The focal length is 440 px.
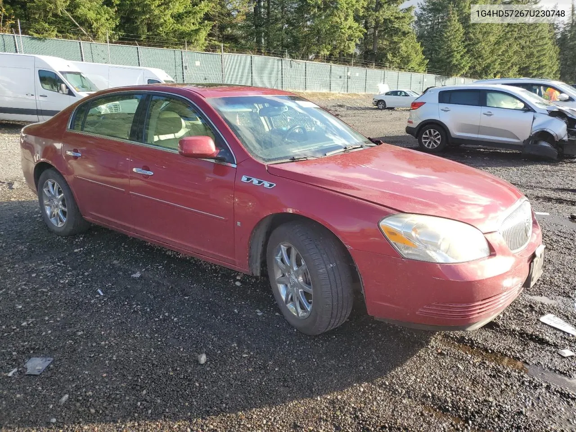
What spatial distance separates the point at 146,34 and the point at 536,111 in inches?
1150

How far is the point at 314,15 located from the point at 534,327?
150ft

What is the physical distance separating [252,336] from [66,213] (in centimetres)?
276

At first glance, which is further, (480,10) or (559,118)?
(480,10)

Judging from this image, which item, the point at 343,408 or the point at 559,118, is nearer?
the point at 343,408

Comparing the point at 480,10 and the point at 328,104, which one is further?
the point at 480,10

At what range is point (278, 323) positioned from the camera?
10.2 feet

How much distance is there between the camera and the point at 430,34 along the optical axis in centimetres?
6875

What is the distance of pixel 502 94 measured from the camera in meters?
9.77

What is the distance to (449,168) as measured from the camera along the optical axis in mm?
3430

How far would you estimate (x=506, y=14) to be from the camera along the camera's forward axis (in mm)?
74438

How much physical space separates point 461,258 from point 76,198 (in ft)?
12.2

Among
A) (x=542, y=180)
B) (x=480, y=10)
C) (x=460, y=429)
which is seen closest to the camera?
(x=460, y=429)

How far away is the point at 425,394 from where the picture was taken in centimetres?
242

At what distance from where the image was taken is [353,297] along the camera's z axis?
9.22 ft

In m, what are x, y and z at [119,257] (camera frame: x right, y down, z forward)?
(-1.63, 0.40, 4.24)

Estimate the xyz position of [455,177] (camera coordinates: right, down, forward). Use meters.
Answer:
(1.20, -0.28, 3.15)

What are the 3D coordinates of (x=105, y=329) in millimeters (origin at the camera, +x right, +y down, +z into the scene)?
(-1250, 780, 3018)

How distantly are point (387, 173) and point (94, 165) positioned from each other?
274 centimetres

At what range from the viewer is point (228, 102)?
3607 mm

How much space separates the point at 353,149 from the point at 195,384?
223 cm

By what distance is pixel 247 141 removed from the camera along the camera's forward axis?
3279 millimetres

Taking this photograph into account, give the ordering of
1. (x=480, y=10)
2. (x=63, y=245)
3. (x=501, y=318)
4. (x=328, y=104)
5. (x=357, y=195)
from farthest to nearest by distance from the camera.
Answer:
1. (x=480, y=10)
2. (x=328, y=104)
3. (x=63, y=245)
4. (x=501, y=318)
5. (x=357, y=195)
